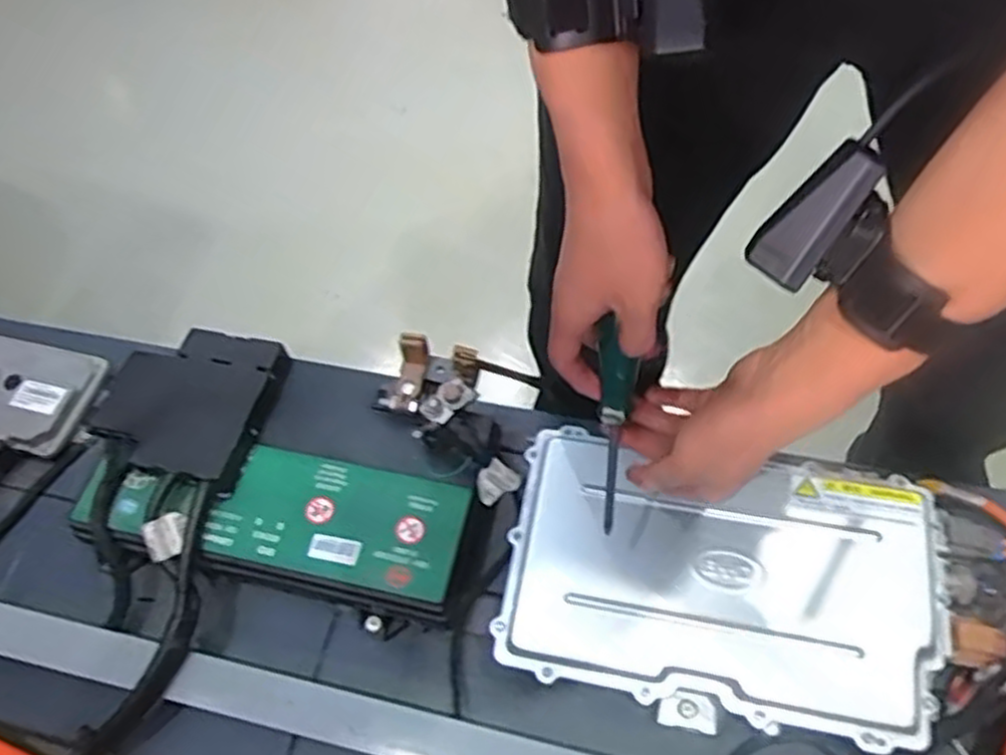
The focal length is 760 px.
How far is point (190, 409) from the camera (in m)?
0.69
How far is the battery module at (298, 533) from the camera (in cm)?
68.1
